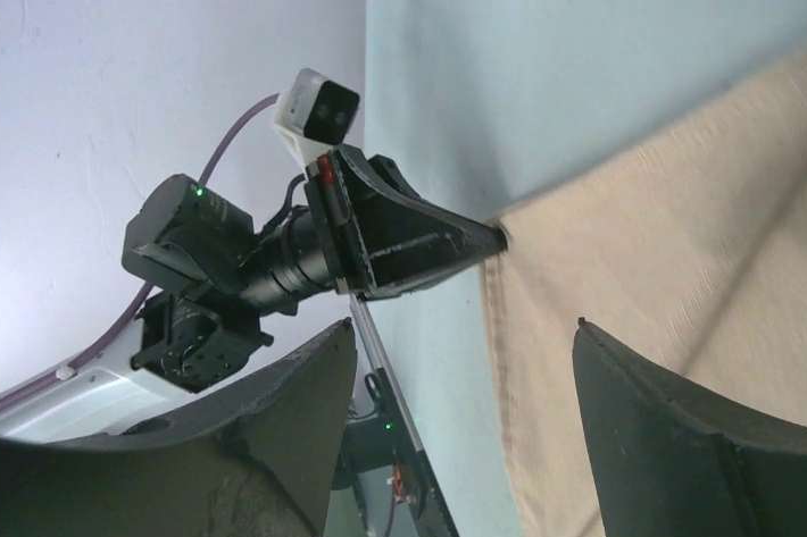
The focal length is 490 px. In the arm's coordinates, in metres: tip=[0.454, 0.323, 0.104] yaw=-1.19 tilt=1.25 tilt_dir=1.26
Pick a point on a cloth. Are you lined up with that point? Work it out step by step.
Cloth: pixel (779, 227)
Going straight down, the gripper lands at: (677, 296)
Error right in the picture ≈ 0.036 m
Error up in the picture ≈ 0.030 m
Picture right, in the arm's axes = (cos(yaw), sin(yaw)) = (cos(-1.19), sin(-1.19)) = (0.372, -0.928)
Picture up, in the arm's axes = (-sin(yaw), cos(yaw)) = (0.928, 0.372)
Move = error right × picture right + error up × picture up = 0.036 × (0.372, -0.928) + 0.030 × (0.928, 0.372) = (0.041, -0.022) m
Target = tip + move = (0.454, 0.323) + (0.041, -0.022) = (0.495, 0.301) m
Distance to move = √(0.041² + (-0.022)²) = 0.047 m
Lined up (within 0.02 m)? 0.047 ≥ 0.02, so no
